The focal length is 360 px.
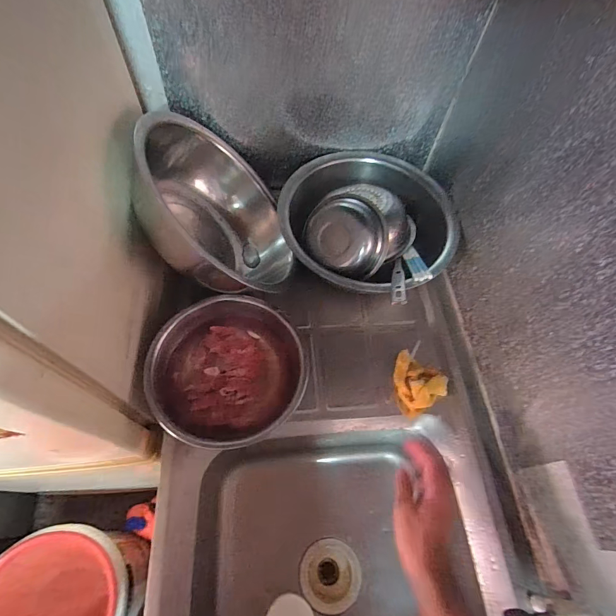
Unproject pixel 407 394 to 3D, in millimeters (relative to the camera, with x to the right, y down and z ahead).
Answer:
(167, 145, 601)

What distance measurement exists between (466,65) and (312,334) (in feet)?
1.81

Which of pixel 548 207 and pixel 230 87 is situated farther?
pixel 230 87

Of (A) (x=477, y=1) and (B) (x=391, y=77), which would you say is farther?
(B) (x=391, y=77)

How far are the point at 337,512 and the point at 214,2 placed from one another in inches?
34.49

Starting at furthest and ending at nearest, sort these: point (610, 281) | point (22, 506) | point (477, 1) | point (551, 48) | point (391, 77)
point (22, 506), point (391, 77), point (477, 1), point (551, 48), point (610, 281)

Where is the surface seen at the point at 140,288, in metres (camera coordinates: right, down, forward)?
(-0.258, -0.031, 0.549)

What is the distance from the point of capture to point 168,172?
57.2 centimetres

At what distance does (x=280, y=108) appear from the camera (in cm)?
66.4

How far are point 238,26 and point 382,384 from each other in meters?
0.62

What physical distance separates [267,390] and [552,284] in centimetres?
43.4

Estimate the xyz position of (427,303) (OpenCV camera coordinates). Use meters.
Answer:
(0.240, -0.008, 0.718)

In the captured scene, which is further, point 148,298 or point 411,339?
point 411,339

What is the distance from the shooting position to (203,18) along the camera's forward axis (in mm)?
534

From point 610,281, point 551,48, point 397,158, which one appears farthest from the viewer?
point 397,158

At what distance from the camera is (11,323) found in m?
0.29

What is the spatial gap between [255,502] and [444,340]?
466mm

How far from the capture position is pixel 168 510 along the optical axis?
0.51m

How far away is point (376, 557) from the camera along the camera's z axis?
64.3 cm

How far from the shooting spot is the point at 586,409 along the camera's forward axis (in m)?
0.42

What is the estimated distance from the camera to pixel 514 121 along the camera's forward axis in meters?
0.53

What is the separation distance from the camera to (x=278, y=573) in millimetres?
636

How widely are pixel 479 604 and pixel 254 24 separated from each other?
0.91 metres
